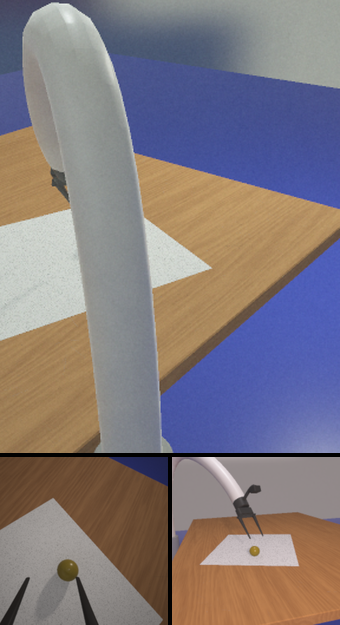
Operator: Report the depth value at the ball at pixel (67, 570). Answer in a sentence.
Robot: Its depth is about 20 cm.
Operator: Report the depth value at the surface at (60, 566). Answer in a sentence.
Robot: Its depth is about 20 cm.
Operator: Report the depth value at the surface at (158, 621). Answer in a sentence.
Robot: Its depth is about 26 cm.
